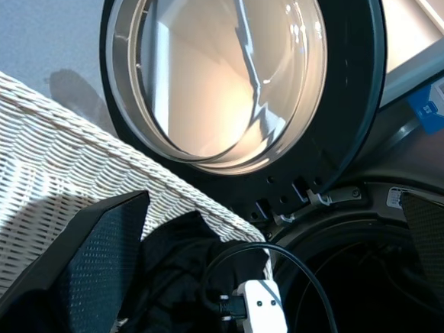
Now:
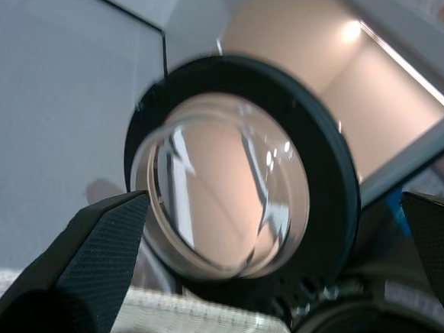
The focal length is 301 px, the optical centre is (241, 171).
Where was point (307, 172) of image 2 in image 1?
[330, 39]
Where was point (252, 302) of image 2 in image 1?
[232, 205]
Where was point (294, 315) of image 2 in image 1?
[278, 220]
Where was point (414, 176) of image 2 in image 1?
out of view
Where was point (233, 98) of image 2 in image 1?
out of view
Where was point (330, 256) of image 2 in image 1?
[335, 151]
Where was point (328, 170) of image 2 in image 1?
[357, 38]
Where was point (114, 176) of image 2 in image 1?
[86, 72]
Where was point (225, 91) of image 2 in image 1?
out of view
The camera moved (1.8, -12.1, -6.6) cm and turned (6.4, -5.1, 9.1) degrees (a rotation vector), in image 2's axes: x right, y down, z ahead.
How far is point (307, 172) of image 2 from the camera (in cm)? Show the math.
Same point in image 1: (330, 39)
Lens distortion: small
With the camera's turn undone = (330, 39) rotated by (-6.4, 5.1, -9.1) degrees = (336, 60)
Disparity in y = 60 - 172 = -112 px
Pixels from centre = 60 - 171 = -111 px
Depth = (focal length * move down - pixels from centre * move ahead) / disparity = (301 * (-12.1) - (-111) * (-6.6)) / (-112) = (-3642.1 - 732.6) / (-112) = -4374.7 / (-112) = 39.1 cm
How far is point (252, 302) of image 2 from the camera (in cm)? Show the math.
Same point in image 1: (232, 205)
Lens distortion: small
With the camera's turn undone = (232, 205) rotated by (-6.4, 5.1, -9.1) degrees = (267, 238)
Disparity in y = 238 - 302 = -64 px
Pixels from centre = 238 - 171 = 67 px
Depth = (focal length * move down - pixels from centre * move ahead) / disparity = (301 * (-12.1) - 67 * (-6.6)) / (-64) = (-3642.1 - (-442.2)) / (-64) = -3199.9 / (-64) = 50.0 cm
